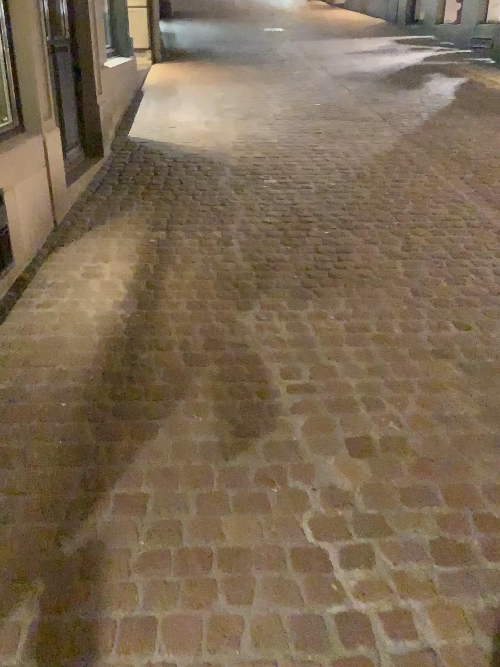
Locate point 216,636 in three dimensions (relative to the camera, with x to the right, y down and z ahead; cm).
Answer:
(-7, 65, 143)

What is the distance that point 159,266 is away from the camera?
10.4ft

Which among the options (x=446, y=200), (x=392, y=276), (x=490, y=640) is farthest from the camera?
(x=446, y=200)

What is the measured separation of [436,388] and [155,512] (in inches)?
42.6

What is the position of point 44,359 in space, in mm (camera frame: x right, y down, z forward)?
(-739, 93, 2434)

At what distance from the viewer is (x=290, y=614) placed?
149cm

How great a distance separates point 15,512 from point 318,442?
88cm

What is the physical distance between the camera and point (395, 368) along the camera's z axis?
242 centimetres

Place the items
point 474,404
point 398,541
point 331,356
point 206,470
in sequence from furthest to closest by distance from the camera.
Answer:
point 331,356
point 474,404
point 206,470
point 398,541

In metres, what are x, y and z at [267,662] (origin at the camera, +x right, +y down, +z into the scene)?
(0.04, 0.68, 1.38)

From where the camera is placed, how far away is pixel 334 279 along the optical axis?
3.10 meters

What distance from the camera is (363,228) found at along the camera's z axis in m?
3.70

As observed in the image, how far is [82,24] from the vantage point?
14.5ft

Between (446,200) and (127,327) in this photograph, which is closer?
(127,327)

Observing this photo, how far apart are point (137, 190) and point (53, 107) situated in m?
0.67

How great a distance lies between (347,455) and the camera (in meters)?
1.99

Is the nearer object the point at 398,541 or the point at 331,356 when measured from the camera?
the point at 398,541

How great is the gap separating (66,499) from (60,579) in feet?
0.89

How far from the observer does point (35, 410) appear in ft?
7.05

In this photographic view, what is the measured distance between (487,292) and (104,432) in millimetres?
1846

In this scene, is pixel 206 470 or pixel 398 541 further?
pixel 206 470

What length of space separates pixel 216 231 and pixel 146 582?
234cm

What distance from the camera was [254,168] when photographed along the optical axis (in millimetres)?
4690
